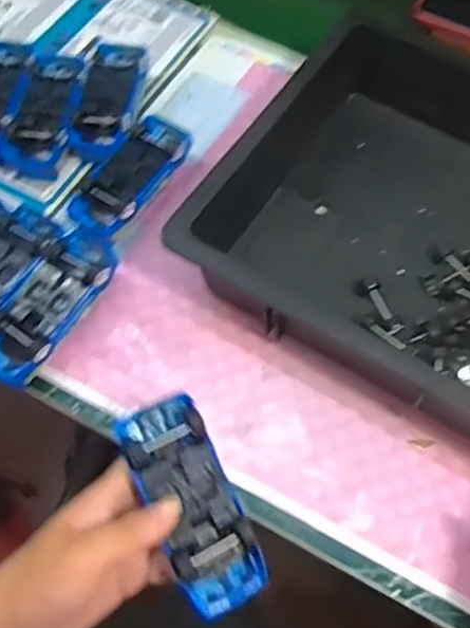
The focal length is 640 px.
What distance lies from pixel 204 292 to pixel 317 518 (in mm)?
202

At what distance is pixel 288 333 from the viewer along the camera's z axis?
53.4 centimetres

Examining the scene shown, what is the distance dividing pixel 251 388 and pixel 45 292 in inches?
7.09

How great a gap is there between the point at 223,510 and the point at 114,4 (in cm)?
57.7

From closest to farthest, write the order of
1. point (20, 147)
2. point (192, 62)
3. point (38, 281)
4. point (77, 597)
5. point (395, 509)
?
point (77, 597), point (395, 509), point (38, 281), point (20, 147), point (192, 62)

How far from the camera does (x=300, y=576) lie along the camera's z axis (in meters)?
1.135

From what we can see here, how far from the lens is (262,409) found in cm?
51.6

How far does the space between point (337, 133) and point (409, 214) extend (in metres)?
0.115

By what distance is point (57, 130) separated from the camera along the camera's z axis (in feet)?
2.013

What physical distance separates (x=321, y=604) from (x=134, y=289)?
788 mm

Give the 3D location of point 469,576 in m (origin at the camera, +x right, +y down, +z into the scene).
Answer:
(0.167, 0.184, 0.451)

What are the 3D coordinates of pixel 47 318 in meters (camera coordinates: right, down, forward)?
(-0.144, 0.002, 0.522)

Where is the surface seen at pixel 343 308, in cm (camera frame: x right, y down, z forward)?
(9.4, -0.6, 54.2)

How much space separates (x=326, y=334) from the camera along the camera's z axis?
1.736 feet

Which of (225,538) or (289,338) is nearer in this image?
(225,538)

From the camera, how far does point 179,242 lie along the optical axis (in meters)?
0.489

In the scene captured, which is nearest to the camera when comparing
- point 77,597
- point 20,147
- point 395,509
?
point 77,597

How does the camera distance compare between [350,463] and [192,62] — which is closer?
[350,463]

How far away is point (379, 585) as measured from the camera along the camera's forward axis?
0.458 metres

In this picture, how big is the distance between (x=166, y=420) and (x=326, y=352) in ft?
0.511

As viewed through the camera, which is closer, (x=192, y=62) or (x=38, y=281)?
(x=38, y=281)

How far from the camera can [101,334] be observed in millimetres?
552

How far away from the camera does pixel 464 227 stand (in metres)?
0.563
